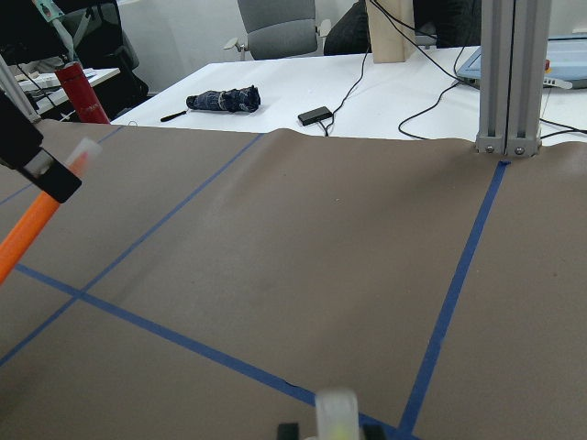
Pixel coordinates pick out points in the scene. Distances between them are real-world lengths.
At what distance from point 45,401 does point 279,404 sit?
0.751 ft

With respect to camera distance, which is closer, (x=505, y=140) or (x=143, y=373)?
(x=143, y=373)

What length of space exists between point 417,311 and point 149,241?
36.3 cm

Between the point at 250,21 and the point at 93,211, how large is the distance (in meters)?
2.084

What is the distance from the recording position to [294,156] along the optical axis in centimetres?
65.8

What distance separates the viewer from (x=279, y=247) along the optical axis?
0.491 metres

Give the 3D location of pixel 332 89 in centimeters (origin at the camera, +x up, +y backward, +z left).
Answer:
(34.6, -113.3, -10.4)

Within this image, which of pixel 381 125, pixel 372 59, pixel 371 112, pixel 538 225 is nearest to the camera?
pixel 538 225

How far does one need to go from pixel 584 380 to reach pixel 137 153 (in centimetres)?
76.9

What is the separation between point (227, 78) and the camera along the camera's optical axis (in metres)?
1.438

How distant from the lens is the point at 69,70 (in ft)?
3.457

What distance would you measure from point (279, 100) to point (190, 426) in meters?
0.956

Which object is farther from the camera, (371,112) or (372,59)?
(372,59)

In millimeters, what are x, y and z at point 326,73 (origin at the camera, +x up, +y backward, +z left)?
(423, -1235, -97)

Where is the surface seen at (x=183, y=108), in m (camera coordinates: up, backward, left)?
(0.334, -1.286, 0.333)

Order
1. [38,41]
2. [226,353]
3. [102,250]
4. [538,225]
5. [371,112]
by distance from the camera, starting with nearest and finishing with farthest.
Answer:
1. [226,353]
2. [538,225]
3. [102,250]
4. [371,112]
5. [38,41]

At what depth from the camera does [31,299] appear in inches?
20.68

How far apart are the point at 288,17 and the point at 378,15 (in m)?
1.418

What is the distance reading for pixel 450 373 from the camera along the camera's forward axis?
0.322 m

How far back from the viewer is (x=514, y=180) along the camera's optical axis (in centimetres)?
48.2

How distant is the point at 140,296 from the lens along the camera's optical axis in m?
0.480

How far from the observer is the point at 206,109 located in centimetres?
122.3
